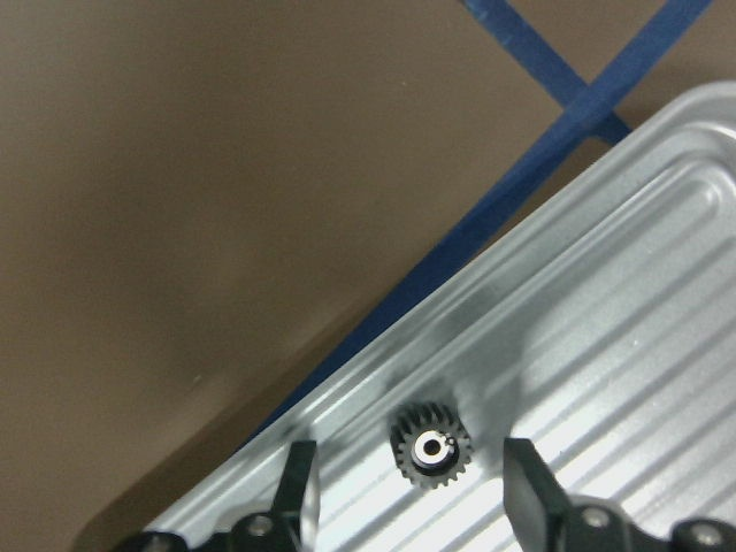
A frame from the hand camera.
the camera and point x=2, y=174 less than 27 centimeters apart?
Yep.
How far is point x=603, y=282 from me, looking through this camera? Roughly is fine.
16 centimeters.
please estimate depth for point x=147, y=413
Roughly is fine.
16 centimeters.
